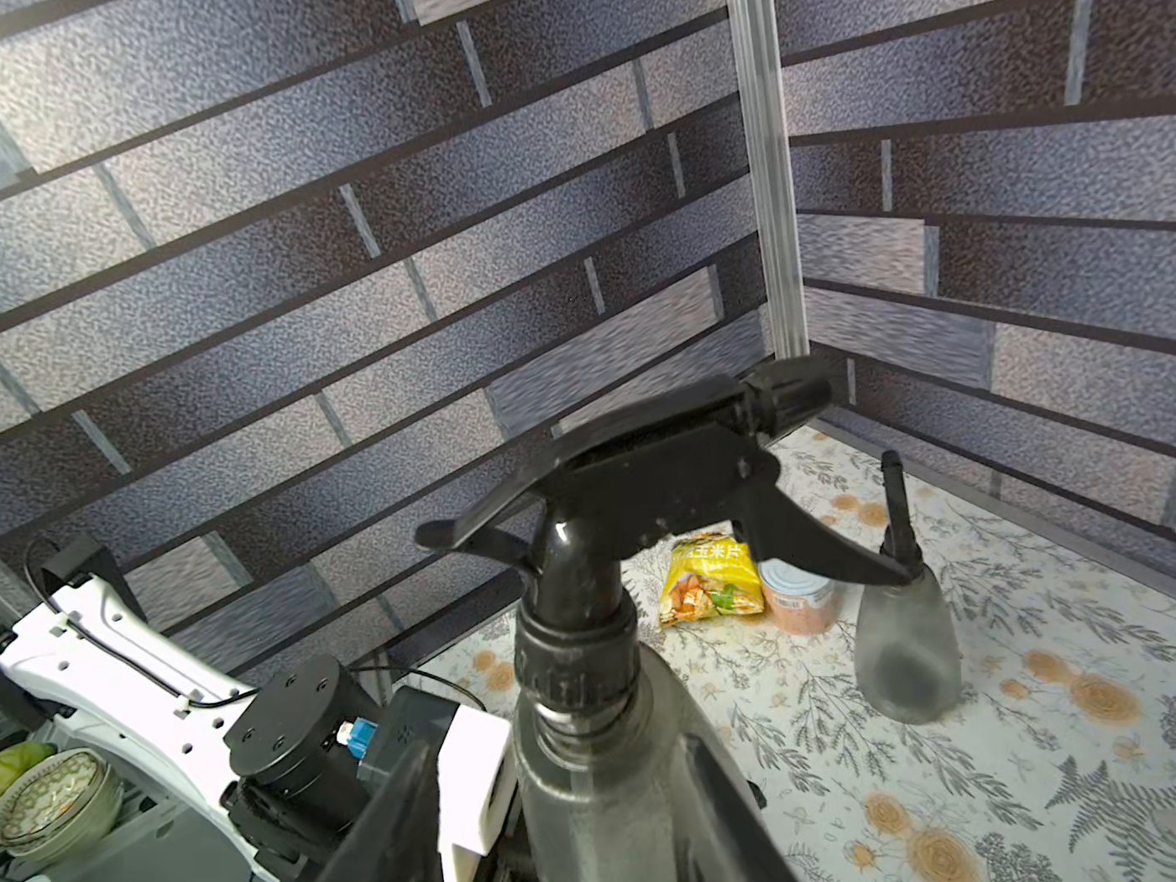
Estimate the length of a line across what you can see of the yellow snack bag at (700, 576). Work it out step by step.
Actual size ≈ 10.2 cm
Edges: (666, 581), (756, 570)
Size in pixels = √((756 - 666)² + (581 - 570)²) = 91 px
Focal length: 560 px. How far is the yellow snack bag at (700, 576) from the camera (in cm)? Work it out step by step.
Distance from the camera = focal length · actual size / size in pixels = 560 · 10.2 / 91 = 62.8 cm
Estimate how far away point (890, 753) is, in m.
0.489
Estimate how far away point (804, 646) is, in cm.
59.0
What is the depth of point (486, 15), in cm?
56.9
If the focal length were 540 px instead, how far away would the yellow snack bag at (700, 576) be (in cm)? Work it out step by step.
Distance from the camera = focal length · actual size / size in pixels = 540 · 10.2 / 91 = 60.5 cm
